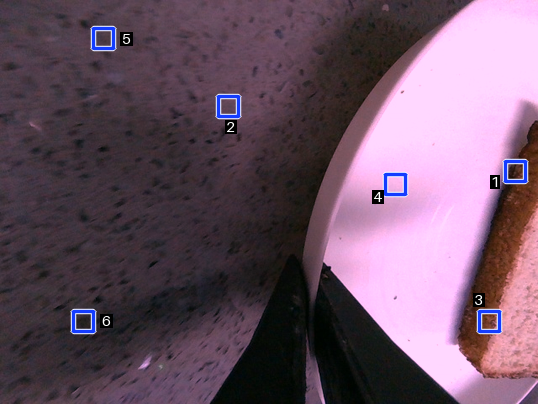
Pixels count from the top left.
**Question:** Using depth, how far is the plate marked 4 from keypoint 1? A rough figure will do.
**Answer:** 7 cm

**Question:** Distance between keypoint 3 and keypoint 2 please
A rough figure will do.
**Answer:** 14 cm

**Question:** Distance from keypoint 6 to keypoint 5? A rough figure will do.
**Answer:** 7 cm

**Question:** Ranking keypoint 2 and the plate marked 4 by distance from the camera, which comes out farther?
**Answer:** The plate marked 4

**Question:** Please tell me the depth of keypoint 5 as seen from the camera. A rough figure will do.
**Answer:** 7 cm

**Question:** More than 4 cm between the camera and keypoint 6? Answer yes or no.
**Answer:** Yes

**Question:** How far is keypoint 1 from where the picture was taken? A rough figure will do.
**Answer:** 14 cm

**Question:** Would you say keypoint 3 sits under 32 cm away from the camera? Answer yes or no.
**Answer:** Yes

